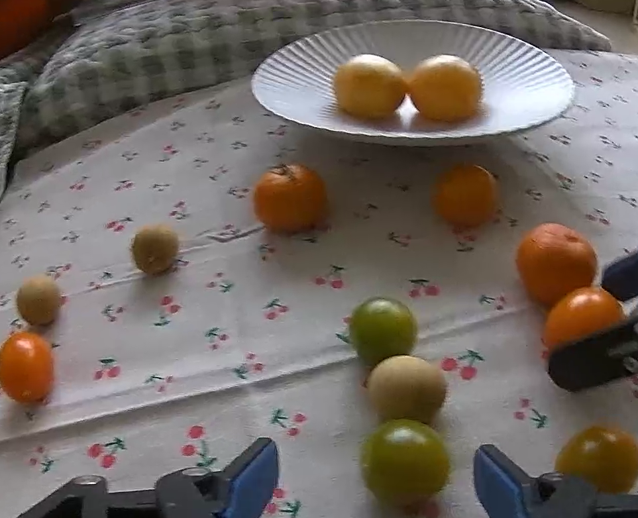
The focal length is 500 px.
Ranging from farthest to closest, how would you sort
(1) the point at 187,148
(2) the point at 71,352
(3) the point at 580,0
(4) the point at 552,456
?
(3) the point at 580,0
(1) the point at 187,148
(2) the point at 71,352
(4) the point at 552,456

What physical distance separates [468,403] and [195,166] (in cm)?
24.0

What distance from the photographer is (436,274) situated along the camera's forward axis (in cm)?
23.2

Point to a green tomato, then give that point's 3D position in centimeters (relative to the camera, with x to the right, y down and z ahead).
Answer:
(404,459), at (2.6, 6.1, 14.1)

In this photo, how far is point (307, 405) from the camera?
18.8 cm

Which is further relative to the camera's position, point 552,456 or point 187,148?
point 187,148

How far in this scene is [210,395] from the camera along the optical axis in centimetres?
19.6

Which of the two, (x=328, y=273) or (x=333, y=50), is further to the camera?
(x=333, y=50)

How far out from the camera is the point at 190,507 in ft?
0.266

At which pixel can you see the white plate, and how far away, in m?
(534, 75), 0.314 m

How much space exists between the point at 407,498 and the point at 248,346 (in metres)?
0.099

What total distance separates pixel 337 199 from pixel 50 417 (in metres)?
0.191

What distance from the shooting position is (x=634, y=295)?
0.171 metres

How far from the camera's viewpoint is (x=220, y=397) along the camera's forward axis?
0.640ft

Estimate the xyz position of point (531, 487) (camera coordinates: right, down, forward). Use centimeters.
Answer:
(4.5, 4.8, 9.0)

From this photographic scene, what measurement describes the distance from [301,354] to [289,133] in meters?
0.190

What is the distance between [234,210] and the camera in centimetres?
28.6

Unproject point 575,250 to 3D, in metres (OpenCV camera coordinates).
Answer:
(0.110, -0.007, 0.194)

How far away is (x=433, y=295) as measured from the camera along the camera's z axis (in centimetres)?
22.3
